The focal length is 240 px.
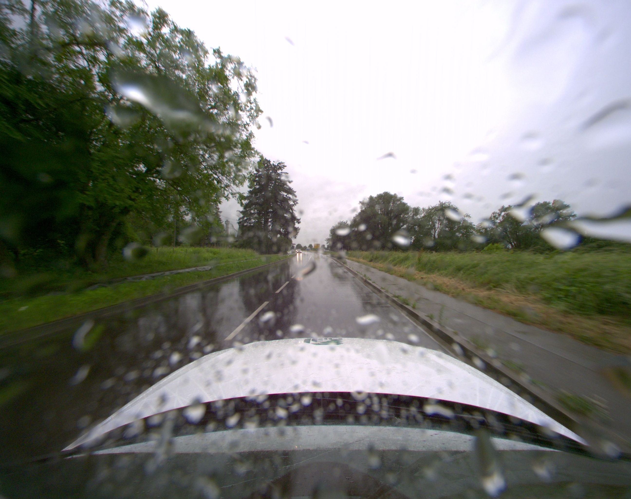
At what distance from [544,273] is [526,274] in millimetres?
630

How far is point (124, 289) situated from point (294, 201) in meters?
54.0

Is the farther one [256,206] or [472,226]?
[472,226]

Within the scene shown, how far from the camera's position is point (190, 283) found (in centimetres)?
1002

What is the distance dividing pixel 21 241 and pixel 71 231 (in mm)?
2033

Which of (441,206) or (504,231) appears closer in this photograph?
(441,206)

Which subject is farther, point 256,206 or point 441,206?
point 441,206

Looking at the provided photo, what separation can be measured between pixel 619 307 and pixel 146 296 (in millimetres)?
11204

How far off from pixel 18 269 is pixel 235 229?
55.8 m

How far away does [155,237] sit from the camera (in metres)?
43.3

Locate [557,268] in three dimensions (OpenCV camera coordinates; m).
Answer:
(5.96, 0.49, 5.91)

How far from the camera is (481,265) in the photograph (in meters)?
8.85

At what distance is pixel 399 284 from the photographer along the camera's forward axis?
30.9 feet

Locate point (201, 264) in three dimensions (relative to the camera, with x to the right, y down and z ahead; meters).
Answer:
(-9.15, 1.24, 18.18)

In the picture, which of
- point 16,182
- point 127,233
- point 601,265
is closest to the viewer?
point 601,265

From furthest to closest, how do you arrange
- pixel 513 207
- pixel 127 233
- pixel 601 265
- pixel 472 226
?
pixel 513 207, pixel 472 226, pixel 127 233, pixel 601 265

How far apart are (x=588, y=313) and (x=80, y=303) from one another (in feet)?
35.9

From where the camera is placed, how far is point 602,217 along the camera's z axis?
254 feet

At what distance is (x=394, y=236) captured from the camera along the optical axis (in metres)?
70.7

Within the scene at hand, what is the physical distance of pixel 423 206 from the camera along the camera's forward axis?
6919 cm

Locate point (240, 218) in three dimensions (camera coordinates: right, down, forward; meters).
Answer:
(-19.86, -7.38, 58.93)

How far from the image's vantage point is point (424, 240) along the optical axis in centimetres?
7690

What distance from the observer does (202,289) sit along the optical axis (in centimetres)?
1092
